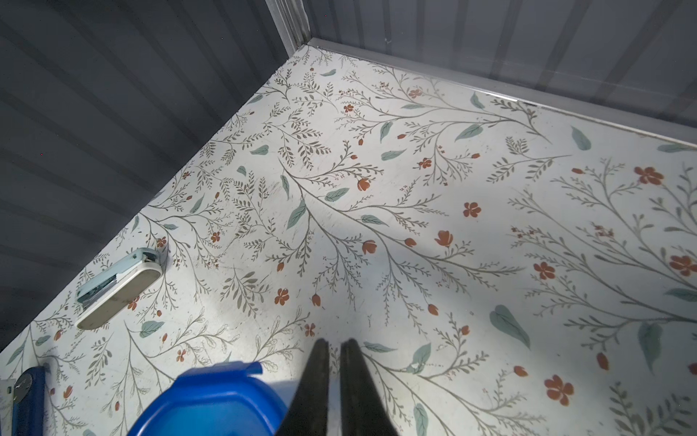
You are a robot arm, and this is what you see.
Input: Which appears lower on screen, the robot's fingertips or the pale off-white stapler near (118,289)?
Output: The robot's fingertips.
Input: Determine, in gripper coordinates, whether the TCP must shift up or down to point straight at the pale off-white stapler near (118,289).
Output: Down.
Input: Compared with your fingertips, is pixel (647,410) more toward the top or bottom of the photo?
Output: Bottom.
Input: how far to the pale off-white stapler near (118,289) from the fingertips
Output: Approximately 32.5 cm.
